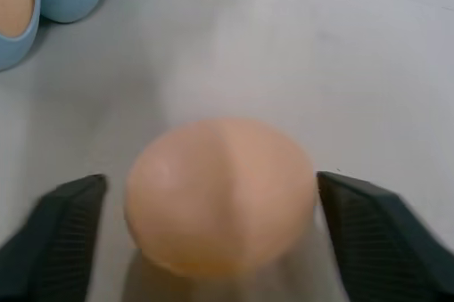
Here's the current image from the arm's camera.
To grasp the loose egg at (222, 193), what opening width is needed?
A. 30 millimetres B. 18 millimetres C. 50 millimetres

C

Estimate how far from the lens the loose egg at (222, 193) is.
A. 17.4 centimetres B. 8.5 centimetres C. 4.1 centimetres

B

